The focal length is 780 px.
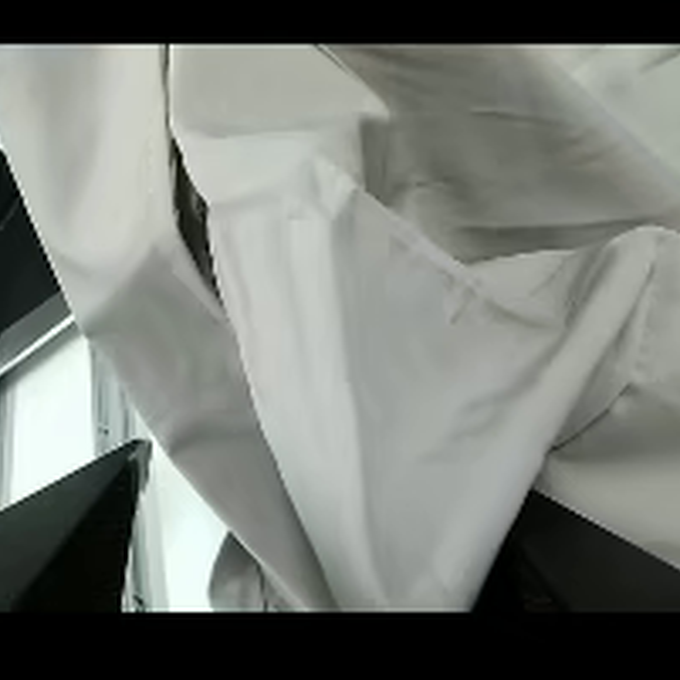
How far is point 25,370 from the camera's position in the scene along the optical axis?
63.8 cm

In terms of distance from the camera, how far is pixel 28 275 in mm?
638

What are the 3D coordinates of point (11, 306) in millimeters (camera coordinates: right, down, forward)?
(-283, -30, 654)

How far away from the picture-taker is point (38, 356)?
636 millimetres

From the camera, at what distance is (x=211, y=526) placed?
0.436 m

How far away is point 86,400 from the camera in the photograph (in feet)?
1.857

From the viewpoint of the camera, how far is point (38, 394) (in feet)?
1.998

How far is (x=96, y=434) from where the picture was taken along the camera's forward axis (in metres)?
0.536

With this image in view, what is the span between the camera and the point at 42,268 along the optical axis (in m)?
0.636

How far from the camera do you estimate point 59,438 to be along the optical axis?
0.562 m

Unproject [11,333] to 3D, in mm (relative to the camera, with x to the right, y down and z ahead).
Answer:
(-287, -6, 661)
